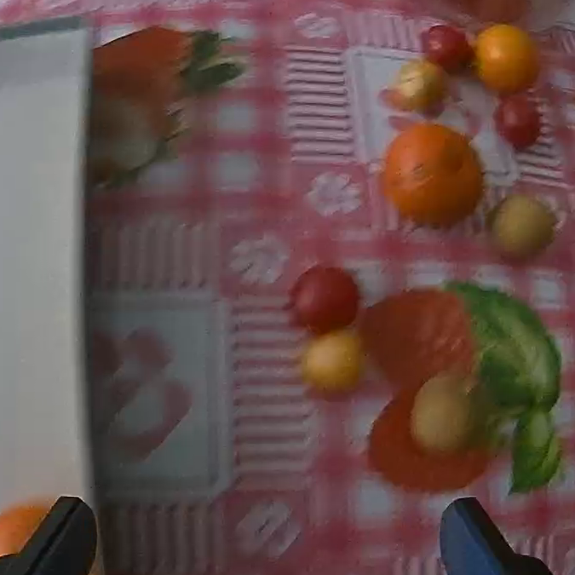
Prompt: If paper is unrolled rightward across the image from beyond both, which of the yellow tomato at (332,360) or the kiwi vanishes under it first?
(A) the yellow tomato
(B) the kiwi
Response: (A)

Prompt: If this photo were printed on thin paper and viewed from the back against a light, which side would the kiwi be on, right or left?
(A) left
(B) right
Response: (A)

